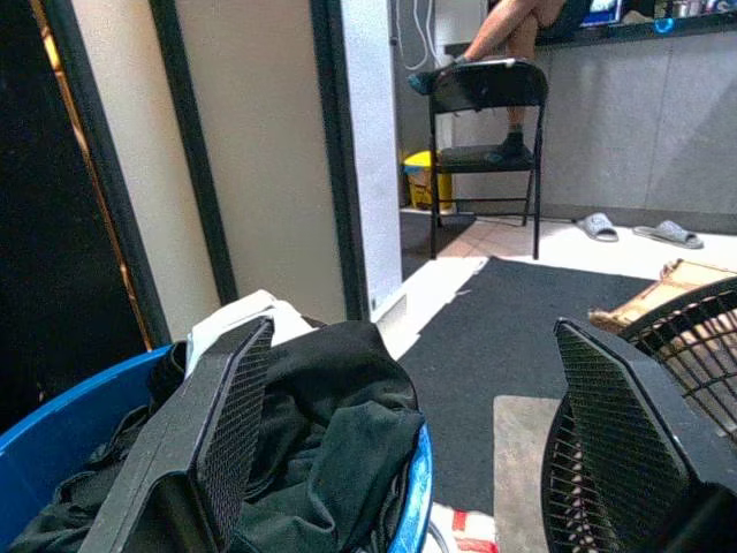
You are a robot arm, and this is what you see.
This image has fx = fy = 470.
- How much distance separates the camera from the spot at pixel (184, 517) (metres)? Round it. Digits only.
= 0.07
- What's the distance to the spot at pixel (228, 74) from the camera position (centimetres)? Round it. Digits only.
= 90
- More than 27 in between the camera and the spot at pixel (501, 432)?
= yes
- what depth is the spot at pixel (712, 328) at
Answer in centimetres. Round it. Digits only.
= 28
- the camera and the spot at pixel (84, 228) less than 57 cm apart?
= yes
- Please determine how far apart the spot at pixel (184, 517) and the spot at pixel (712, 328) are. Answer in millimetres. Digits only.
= 316
